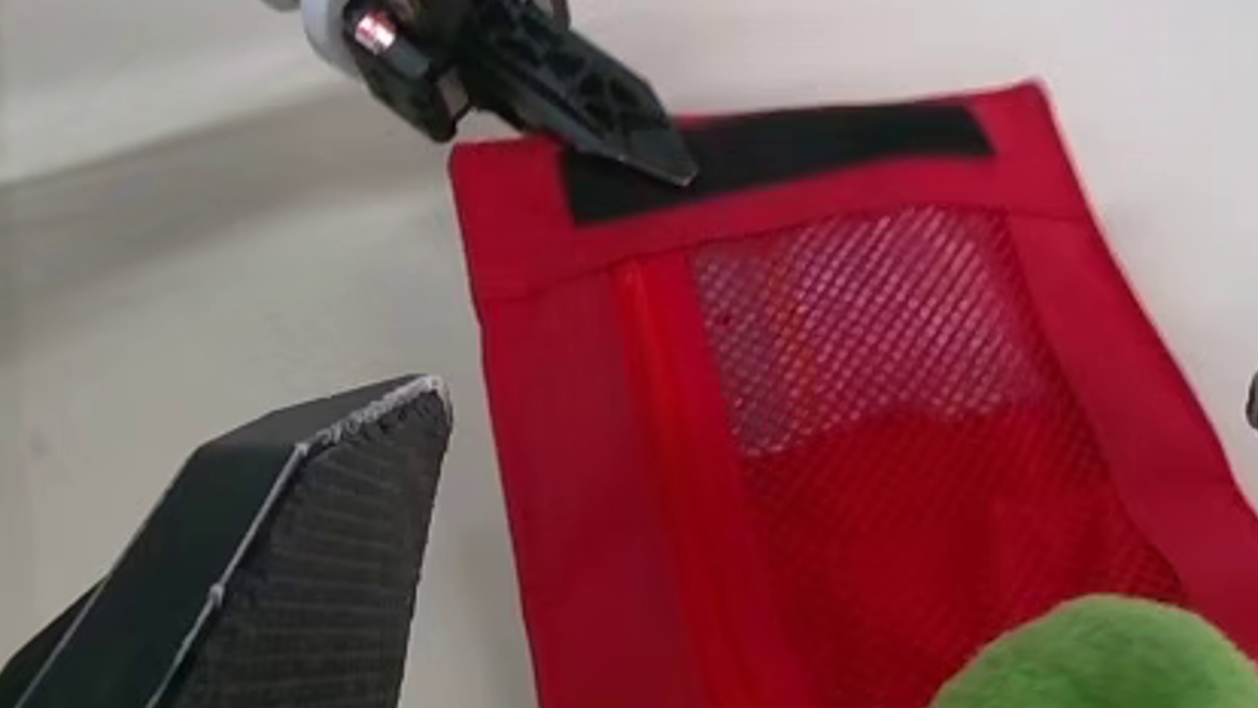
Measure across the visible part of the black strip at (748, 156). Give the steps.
Physical size ≈ 13.5 cm
Edge pixels: (565, 188), (972, 118)
Size in pixels = √((972 − 565)² + (188 − 118)²) = 413 px
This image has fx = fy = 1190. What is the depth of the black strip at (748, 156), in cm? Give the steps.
Distance = focal length × physical size ÷ size in pixels = 1190 × 13.5 ÷ 413 = 38.9 cm
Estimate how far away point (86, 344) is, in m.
0.343
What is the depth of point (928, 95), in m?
0.436
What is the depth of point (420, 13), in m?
0.338
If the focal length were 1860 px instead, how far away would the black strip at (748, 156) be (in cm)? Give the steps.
Distance = focal length × physical size ÷ size in pixels = 1860 × 13.5 ÷ 413 = 60.8 cm
